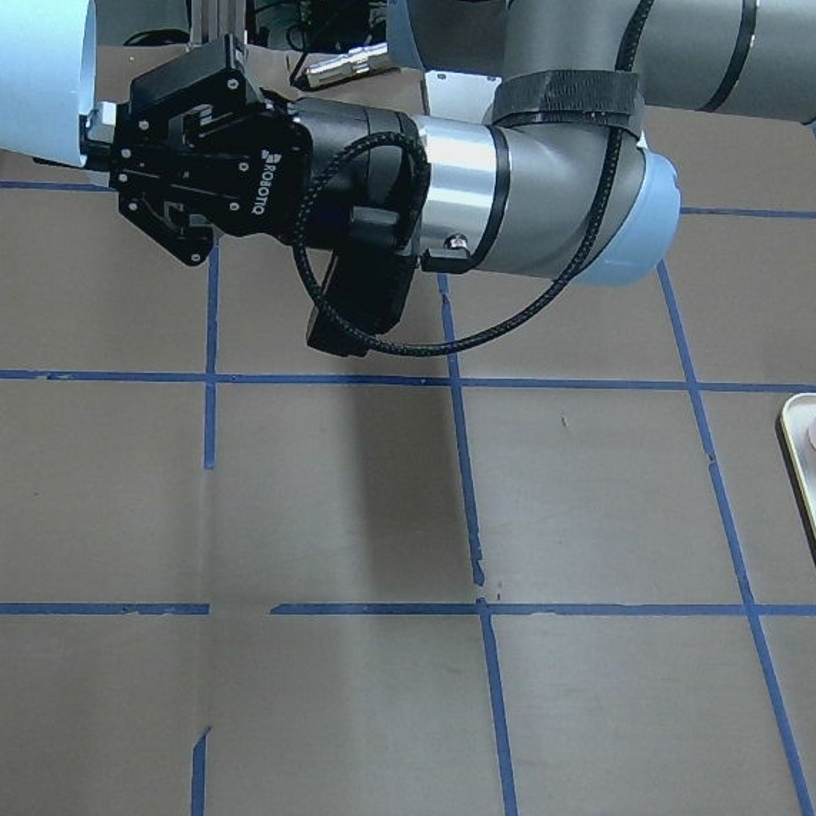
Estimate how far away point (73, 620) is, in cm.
83.8
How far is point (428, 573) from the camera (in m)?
0.873
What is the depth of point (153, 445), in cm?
93.3
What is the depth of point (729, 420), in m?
0.973
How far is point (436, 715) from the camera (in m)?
0.818
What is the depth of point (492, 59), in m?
0.972
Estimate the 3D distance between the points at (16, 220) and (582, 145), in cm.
69.8
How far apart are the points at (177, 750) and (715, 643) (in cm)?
46.7
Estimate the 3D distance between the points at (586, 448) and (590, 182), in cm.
47.2
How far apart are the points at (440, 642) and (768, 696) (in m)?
0.276
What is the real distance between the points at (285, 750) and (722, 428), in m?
0.527
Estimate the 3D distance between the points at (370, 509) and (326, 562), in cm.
6.8
